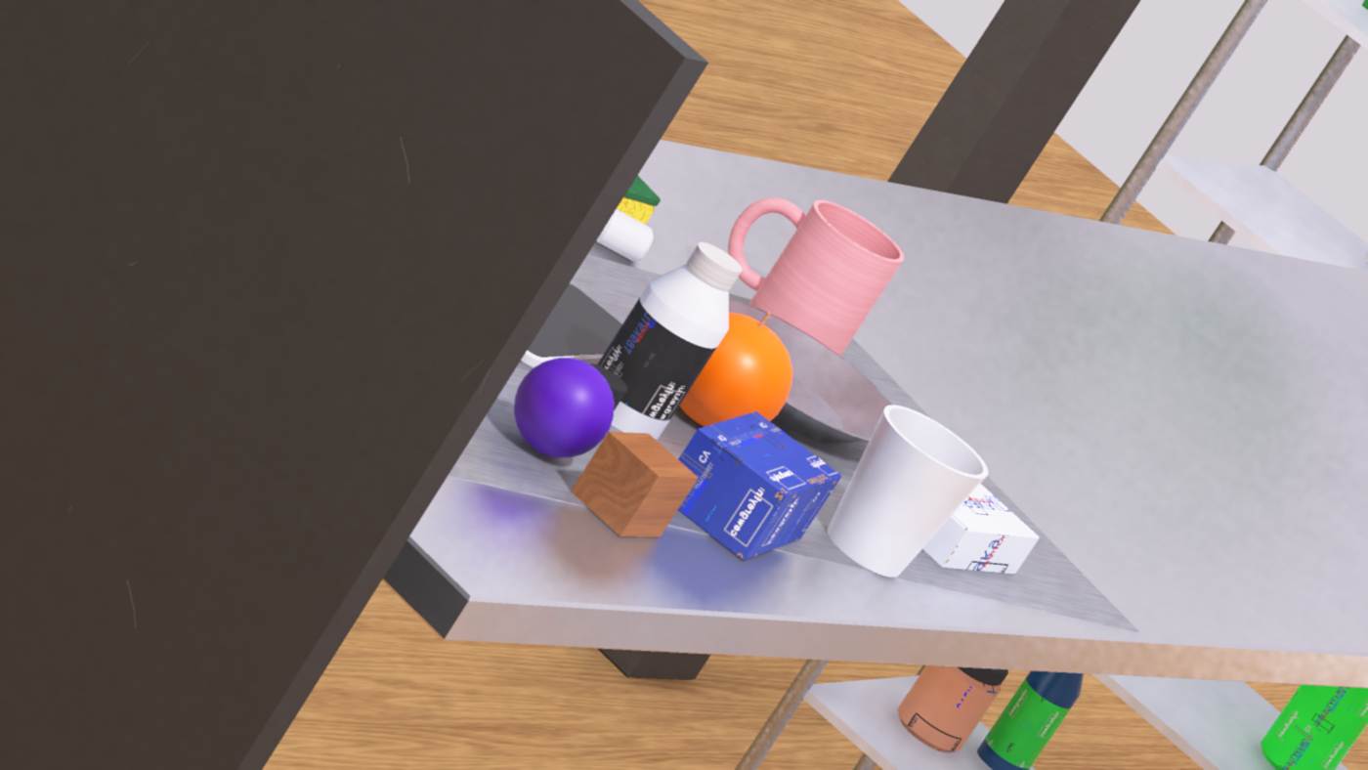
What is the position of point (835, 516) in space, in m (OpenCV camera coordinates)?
(0.090, 0.078, 3.240)

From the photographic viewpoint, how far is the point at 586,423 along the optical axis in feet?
10.034

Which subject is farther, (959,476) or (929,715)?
(929,715)

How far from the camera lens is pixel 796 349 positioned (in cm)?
347.4

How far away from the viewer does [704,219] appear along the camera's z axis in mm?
3670

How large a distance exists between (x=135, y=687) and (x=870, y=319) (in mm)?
988

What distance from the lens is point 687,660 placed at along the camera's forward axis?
5461mm

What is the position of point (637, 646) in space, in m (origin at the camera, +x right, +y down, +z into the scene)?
(-0.025, 0.143, 2.984)

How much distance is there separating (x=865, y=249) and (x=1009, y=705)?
1692 millimetres

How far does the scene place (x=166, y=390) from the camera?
2810 millimetres

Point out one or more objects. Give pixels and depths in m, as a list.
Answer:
- cup (903, 491): 3.205 m
- block (634, 484): 3.035 m

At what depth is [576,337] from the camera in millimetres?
3271

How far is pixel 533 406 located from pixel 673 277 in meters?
0.166

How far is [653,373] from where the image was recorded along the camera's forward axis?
10.446ft

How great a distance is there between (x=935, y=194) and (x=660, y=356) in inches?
35.95

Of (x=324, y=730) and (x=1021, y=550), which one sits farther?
(x=324, y=730)

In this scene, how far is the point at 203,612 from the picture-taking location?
9.139 feet

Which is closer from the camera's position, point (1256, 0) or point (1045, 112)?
point (1256, 0)
